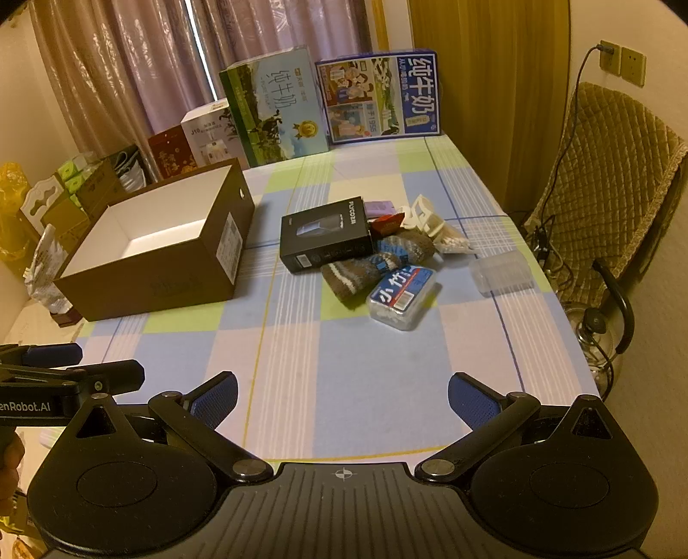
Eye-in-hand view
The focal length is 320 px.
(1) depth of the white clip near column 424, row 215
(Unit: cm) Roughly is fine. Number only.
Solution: 43
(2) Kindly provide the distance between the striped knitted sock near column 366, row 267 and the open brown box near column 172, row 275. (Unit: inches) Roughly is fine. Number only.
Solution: 11
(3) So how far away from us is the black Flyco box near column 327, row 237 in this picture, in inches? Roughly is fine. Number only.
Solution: 17
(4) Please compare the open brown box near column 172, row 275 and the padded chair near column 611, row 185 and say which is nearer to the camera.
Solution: open brown box
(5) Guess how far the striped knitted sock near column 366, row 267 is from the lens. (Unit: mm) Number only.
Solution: 392
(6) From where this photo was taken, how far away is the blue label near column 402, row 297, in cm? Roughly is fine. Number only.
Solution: 37
